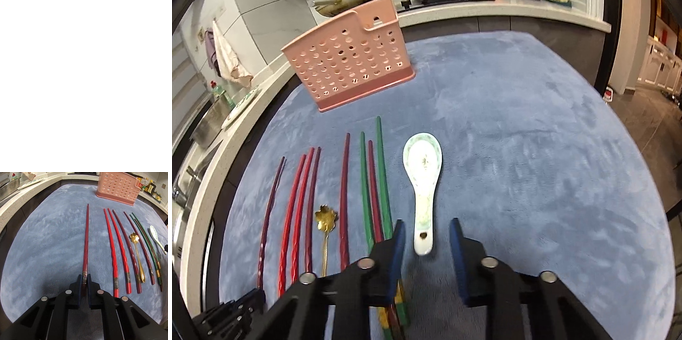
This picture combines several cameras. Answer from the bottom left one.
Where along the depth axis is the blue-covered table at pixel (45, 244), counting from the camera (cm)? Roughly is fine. 14 cm
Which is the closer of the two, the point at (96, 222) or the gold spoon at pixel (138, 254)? the gold spoon at pixel (138, 254)
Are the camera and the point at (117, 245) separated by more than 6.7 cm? yes
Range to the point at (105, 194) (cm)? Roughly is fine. 24 cm
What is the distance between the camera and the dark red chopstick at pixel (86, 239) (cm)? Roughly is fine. 15 cm
